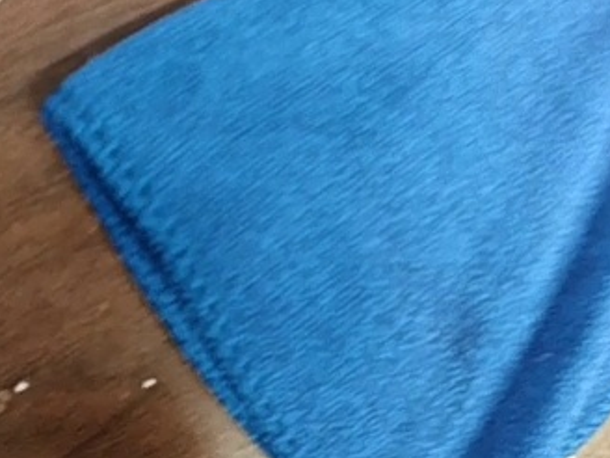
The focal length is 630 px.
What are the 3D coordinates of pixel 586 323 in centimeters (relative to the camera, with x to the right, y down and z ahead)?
(6.5, 2.2, 13.4)

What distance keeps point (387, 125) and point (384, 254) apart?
0.027 meters

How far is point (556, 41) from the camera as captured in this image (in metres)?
0.144

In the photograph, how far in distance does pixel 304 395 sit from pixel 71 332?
0.046 m

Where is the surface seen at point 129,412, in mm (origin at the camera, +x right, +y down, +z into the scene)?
(-33, 35, 112)

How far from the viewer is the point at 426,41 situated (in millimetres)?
133

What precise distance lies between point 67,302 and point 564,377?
106mm

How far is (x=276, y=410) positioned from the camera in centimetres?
11.6

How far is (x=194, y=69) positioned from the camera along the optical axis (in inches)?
4.56

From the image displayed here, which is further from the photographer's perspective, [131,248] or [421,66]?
[421,66]

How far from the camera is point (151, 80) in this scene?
0.369 ft

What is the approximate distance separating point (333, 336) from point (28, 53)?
0.081 m

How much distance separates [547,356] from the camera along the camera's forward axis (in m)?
0.133

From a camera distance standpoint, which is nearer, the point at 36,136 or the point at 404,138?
the point at 36,136

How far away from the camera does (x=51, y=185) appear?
10.9 cm

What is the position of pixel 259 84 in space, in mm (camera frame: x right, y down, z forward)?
(-9, -28, 120)

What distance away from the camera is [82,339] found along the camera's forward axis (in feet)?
0.360

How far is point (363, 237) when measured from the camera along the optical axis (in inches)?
4.92

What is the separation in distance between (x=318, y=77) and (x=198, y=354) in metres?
0.060

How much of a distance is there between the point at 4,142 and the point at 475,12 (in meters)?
0.107
